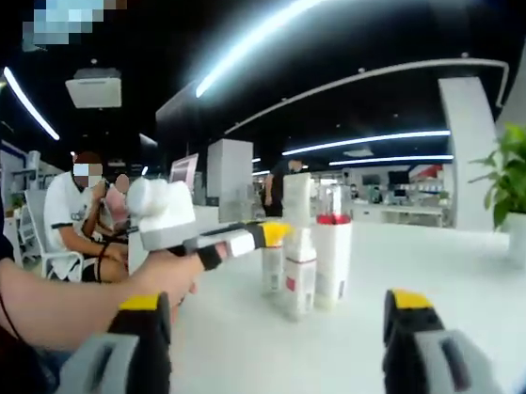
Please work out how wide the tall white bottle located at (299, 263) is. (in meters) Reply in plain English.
Close to 0.035m.
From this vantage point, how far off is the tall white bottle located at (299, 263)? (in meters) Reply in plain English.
Around 0.209m.
